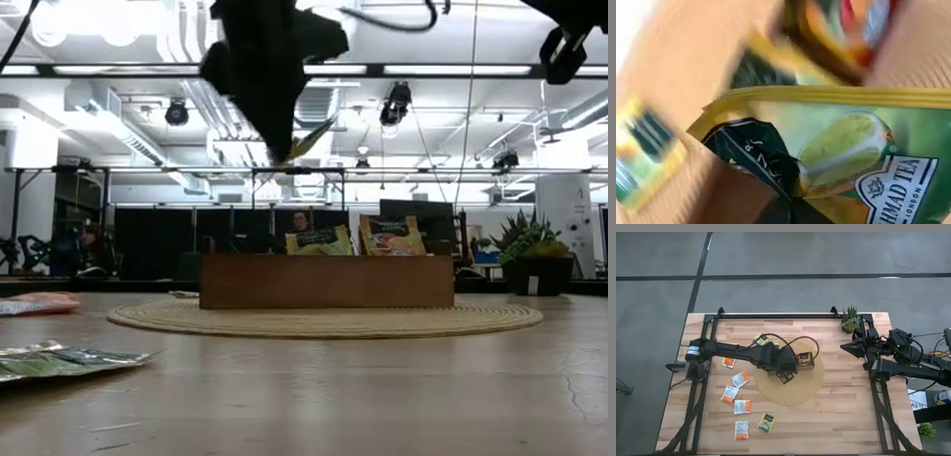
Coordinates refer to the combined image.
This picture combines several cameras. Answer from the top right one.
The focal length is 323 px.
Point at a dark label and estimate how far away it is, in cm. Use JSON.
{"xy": [785, 185], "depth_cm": 10.6}
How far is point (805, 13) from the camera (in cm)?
17.3
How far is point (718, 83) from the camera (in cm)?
26.7
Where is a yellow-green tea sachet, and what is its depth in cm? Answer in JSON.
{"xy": [860, 173], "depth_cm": 9.7}
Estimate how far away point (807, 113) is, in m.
0.093
